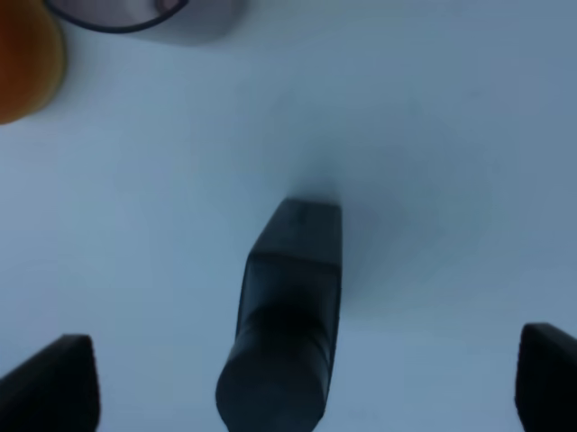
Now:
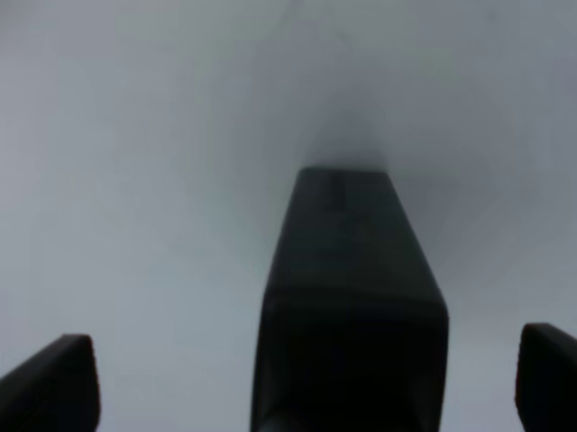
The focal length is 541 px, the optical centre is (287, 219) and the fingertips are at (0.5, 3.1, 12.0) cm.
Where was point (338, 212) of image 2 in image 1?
[295, 224]
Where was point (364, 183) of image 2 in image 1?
[321, 210]
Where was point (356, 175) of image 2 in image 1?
[318, 206]
